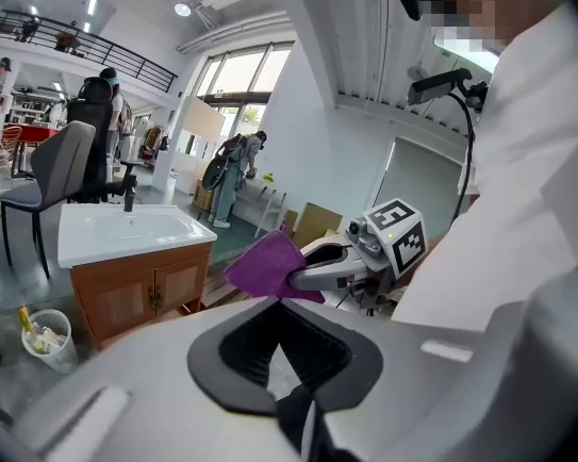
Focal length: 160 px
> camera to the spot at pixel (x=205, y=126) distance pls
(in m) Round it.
2.77 meters
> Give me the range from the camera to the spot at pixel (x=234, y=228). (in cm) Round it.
246 centimeters
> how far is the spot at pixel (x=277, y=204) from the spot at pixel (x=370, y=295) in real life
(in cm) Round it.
255 centimeters
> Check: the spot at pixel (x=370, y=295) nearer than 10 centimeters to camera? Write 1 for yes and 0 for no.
0
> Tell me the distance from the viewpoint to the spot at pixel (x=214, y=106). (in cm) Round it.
357 centimeters
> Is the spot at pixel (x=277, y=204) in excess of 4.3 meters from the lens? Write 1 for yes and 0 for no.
0
